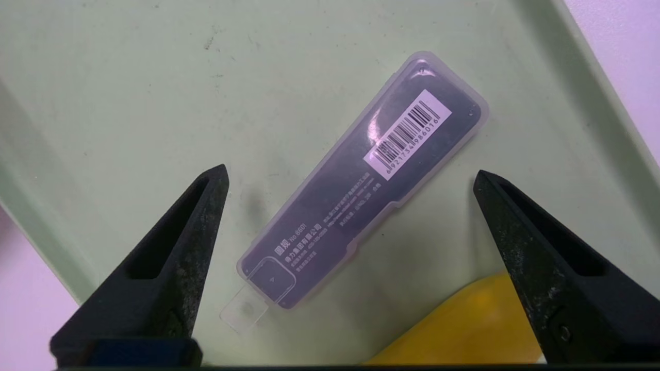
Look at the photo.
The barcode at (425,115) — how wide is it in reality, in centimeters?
The estimated width of the barcode at (425,115) is 1.2 cm.
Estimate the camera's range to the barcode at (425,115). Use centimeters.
The estimated depth of the barcode at (425,115) from the camera is 11.9 cm.
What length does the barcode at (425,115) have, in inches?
The object referred to as the barcode at (425,115) is roughly 1.3 in long.
